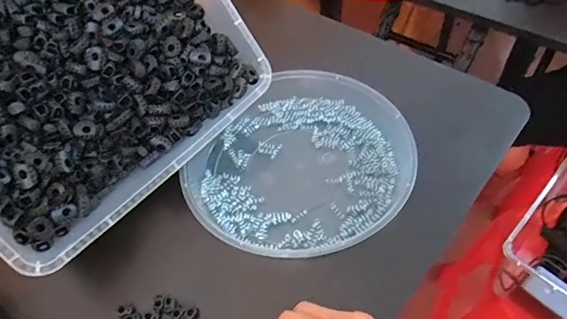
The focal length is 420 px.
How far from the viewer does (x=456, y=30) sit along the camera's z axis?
0.748 metres

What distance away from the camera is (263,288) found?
1.897 feet

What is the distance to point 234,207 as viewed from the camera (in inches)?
16.84

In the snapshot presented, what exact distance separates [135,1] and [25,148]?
0.613 ft

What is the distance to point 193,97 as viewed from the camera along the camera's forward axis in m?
0.426

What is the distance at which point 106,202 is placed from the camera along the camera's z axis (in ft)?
1.294

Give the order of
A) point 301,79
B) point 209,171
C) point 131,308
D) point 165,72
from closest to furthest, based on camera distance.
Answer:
point 131,308 < point 165,72 < point 209,171 < point 301,79

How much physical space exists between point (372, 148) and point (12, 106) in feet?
1.161

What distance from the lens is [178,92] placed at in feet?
1.375

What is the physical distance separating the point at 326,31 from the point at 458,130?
0.774 feet

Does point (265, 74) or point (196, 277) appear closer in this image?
point (265, 74)

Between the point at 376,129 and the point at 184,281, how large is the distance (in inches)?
12.04

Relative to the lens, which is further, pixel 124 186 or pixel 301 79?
pixel 301 79

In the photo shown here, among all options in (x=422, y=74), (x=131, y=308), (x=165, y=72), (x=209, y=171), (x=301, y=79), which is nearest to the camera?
(x=131, y=308)

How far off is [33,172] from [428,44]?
0.694 metres

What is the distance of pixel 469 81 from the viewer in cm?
53.4

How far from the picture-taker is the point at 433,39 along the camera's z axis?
78.4 centimetres

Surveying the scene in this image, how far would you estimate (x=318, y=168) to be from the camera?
0.453 meters

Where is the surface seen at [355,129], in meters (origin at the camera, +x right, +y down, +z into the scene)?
(0.082, -0.034, 0.477)

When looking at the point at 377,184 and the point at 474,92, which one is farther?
the point at 474,92

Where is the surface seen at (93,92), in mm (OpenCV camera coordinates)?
(-186, -65, 410)

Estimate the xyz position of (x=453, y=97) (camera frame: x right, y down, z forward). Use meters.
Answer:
(0.227, -0.083, 0.561)

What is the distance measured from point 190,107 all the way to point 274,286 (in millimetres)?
291
